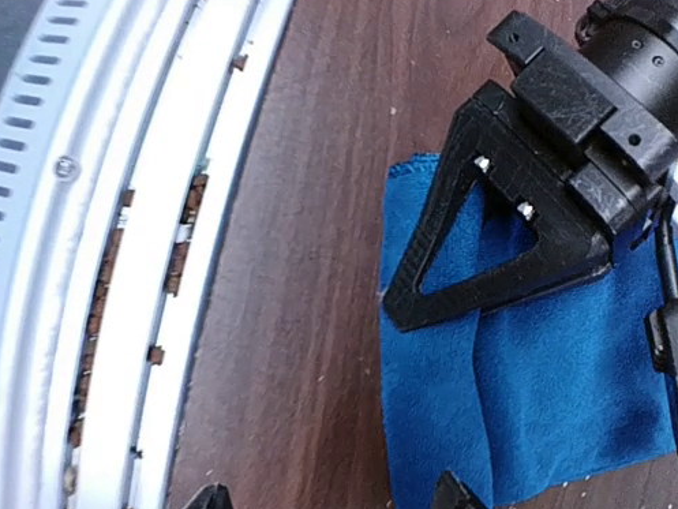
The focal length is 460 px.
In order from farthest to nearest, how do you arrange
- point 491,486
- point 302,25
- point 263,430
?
point 302,25
point 263,430
point 491,486

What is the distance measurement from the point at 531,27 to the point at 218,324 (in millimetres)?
153

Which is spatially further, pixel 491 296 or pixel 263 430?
pixel 263 430

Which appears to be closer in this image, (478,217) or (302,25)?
(478,217)

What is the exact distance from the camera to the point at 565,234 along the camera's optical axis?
0.395 ft

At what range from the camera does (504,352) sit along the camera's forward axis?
0.175 metres

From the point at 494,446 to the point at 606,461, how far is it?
0.069 metres

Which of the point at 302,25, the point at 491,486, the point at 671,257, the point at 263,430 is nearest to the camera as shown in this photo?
the point at 671,257

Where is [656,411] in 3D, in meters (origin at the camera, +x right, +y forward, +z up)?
(0.155, 0.180, -0.075)

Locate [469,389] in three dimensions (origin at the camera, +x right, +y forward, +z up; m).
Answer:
(0.047, 0.156, -0.048)

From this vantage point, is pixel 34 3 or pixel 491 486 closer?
pixel 491 486

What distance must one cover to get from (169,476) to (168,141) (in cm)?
14.3

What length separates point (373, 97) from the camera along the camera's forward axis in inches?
7.78

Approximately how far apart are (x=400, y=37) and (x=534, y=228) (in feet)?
0.409

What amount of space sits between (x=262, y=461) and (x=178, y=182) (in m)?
0.121

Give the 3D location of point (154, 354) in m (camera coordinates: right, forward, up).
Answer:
(-0.075, 0.175, -0.040)

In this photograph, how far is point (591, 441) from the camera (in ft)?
0.589

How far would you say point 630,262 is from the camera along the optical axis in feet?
0.604

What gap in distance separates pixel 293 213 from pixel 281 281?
0.028 meters

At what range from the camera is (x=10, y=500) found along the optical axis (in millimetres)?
156

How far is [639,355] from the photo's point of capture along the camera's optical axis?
0.596 ft

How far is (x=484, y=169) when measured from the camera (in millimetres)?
142

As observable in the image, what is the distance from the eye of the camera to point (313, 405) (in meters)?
0.181
